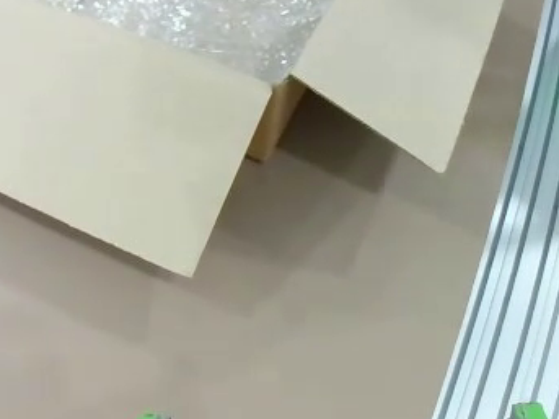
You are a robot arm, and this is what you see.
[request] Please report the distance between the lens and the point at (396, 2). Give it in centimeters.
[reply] 40
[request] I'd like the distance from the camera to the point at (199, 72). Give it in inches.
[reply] 14
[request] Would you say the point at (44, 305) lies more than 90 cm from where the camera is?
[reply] no
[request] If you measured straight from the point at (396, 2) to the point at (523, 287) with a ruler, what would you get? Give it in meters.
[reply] 0.35
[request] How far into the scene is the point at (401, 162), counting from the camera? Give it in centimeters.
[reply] 46
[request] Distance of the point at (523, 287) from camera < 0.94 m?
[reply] yes
